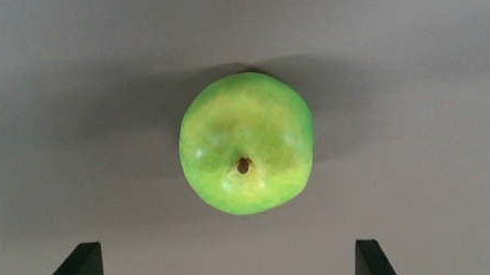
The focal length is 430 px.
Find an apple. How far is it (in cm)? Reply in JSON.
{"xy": [246, 140], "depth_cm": 22.7}
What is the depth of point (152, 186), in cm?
32.2
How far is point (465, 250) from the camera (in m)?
0.34
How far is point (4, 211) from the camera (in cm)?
33.8
